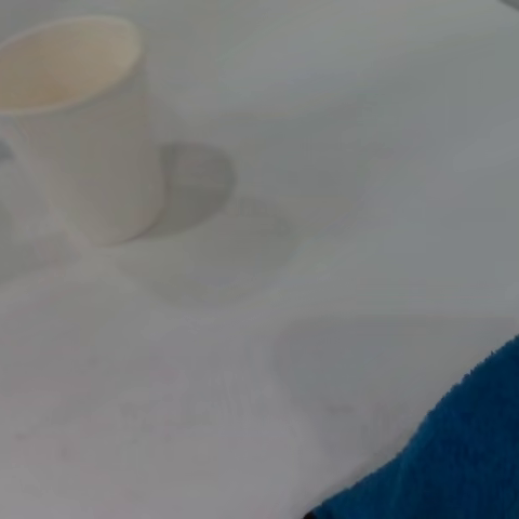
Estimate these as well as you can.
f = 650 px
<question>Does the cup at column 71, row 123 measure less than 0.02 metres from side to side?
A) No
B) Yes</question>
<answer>A</answer>
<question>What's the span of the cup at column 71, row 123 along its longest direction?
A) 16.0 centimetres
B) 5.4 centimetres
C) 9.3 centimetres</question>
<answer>C</answer>
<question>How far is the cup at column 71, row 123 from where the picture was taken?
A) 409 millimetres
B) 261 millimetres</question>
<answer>B</answer>
